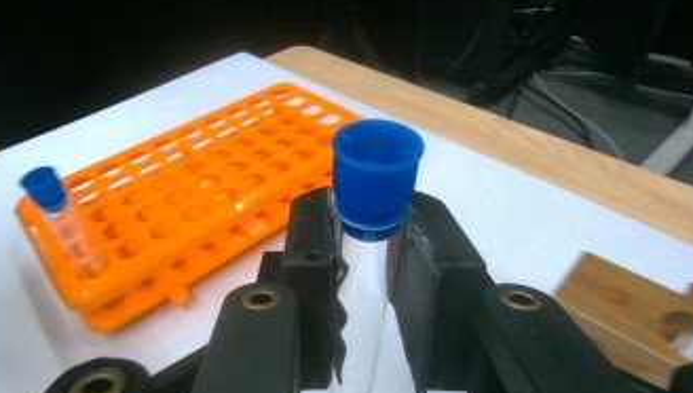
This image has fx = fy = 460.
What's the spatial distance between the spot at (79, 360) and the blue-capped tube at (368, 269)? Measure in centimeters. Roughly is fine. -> 26
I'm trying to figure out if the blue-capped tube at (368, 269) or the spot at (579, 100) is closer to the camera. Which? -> blue-capped tube at (368, 269)
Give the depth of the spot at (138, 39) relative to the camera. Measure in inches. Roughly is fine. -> 43
